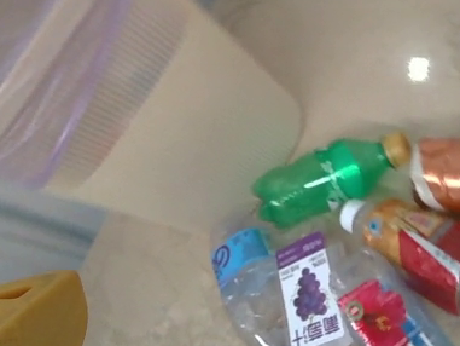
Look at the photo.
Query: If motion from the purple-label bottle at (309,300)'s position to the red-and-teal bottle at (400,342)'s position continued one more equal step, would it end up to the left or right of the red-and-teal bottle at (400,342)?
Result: right
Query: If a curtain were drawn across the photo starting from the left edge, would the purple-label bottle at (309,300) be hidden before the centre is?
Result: no
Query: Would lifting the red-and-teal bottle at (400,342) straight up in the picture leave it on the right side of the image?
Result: yes
